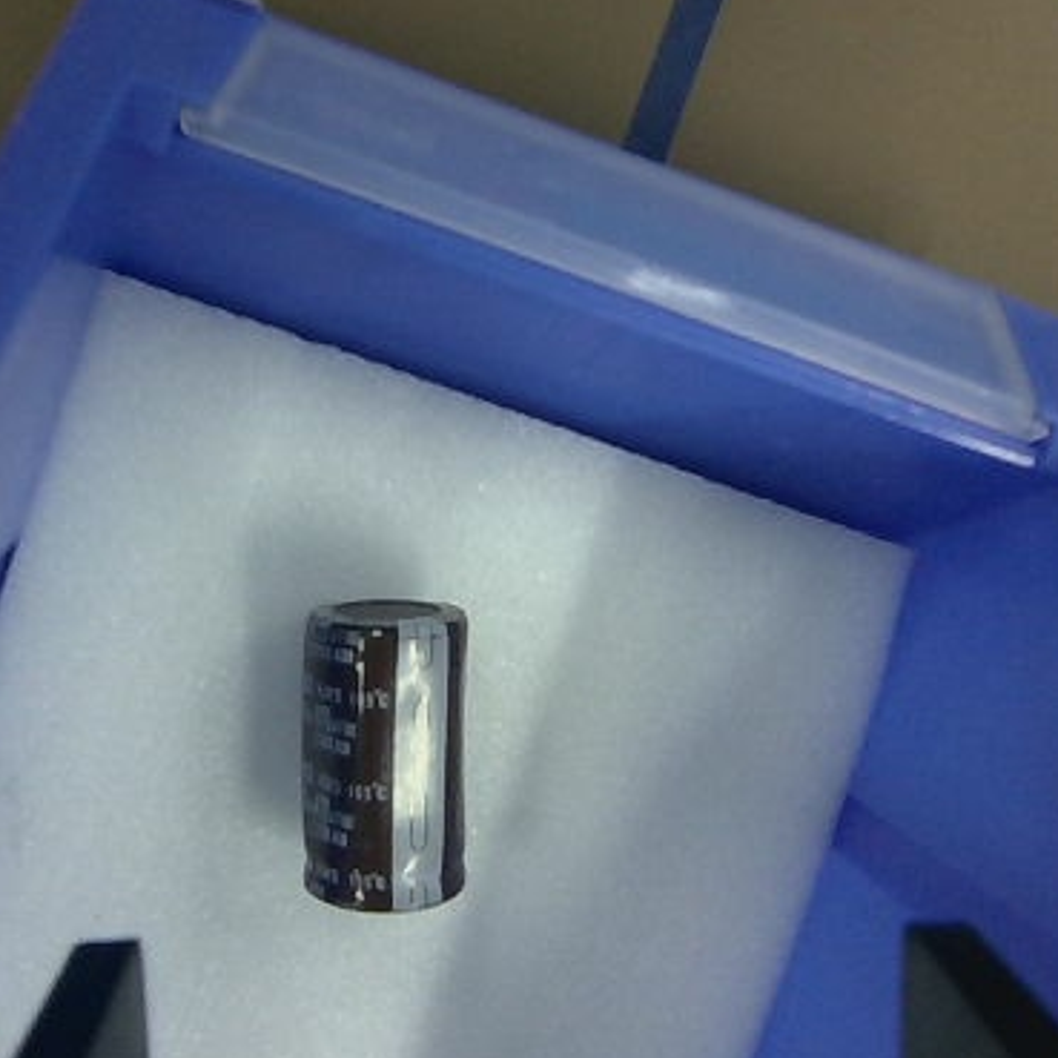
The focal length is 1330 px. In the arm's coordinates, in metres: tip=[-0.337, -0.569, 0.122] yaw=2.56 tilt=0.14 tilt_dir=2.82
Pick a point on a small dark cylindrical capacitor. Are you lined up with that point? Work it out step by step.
Small dark cylindrical capacitor: at (382, 663)
Spot straight below the gripper: (430, 794)
Offset right in the image: about -0.009 m
Offset up in the image: about 0.024 m
Image right, in the arm's axes = (cos(yaw), sin(yaw)) = (cos(2.56), sin(2.56)) = (-0.836, 0.549)
Image up, in the arm's axes = (-sin(yaw), cos(yaw)) = (-0.549, -0.836)
Move = offset right * image right + offset up * image up = -0.009 * (-0.836, 0.549) + 0.024 * (-0.549, -0.836) = (-0.006, -0.025) m
New position = tip + move = (-0.337, -0.569) + (-0.006, -0.025) = (-0.343, -0.594) m
Distance to move = sqrt((-0.006)^2 + (-0.025)^2) = 0.026 m
Lined up (within 0.02 m)? 0.026 >= 0.02, so no
